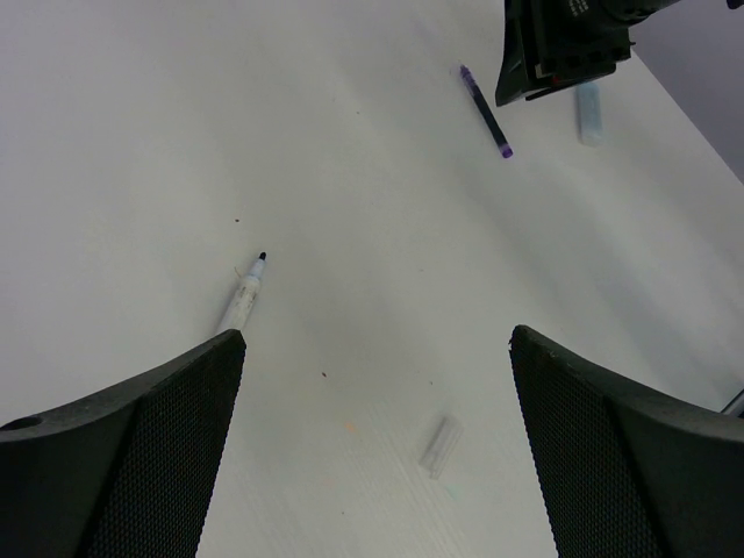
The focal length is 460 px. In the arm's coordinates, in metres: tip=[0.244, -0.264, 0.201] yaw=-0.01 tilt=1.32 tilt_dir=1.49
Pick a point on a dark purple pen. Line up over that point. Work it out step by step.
Dark purple pen: pixel (469, 80)
Going straight down, the gripper lands at: (303, 417)
Offset right in the image ≈ 0.147 m
Offset up in the image ≈ 0.343 m
Image right, in the arm's axes = (cos(yaw), sin(yaw)) = (cos(-0.01), sin(-0.01)) = (1.000, -0.010)
Image up, in the arm's axes = (-sin(yaw), cos(yaw)) = (0.010, 1.000)
Move = offset right × image right + offset up × image up = 0.147 × (1.000, -0.010) + 0.343 × (0.010, 1.000) = (0.150, 0.342) m
Goal = tip + move = (0.244, -0.264) + (0.150, 0.342) = (0.394, 0.078) m
Length of the move = √(0.150² + 0.342²) = 0.373 m
Lined up before moving (within 0.02 m)? 0.373 ≥ 0.02, so no
